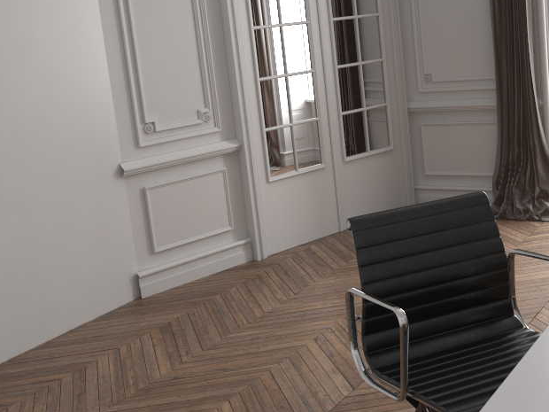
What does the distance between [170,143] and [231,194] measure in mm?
568

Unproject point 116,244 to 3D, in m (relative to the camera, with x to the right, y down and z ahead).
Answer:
(-0.91, 0.22, 4.57)

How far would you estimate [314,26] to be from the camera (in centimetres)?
530

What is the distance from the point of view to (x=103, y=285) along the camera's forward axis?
4507mm

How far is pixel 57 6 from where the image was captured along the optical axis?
4147mm

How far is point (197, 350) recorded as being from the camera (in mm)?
3856

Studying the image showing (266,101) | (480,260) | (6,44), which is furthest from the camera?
(266,101)

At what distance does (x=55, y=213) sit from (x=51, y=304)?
483 mm

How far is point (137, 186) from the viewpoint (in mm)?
4656

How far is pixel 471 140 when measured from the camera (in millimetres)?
5792

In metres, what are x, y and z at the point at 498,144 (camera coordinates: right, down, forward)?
(1.61, -0.44, 5.59)

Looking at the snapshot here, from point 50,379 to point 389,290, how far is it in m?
2.06

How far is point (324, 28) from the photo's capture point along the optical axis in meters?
5.36

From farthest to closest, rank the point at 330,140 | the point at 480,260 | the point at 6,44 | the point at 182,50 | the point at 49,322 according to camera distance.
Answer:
the point at 330,140
the point at 182,50
the point at 49,322
the point at 6,44
the point at 480,260

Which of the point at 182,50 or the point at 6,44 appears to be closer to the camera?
the point at 6,44

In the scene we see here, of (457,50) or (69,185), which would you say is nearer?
(69,185)

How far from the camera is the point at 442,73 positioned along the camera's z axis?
580 centimetres

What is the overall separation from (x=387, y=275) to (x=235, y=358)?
1.59m

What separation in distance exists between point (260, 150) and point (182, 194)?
0.63 m

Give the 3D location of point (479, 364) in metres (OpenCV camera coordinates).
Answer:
(0.56, 0.43, 2.15)

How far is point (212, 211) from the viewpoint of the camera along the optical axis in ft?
16.4

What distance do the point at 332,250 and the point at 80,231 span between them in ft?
5.59

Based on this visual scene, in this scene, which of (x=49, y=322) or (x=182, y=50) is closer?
(x=49, y=322)
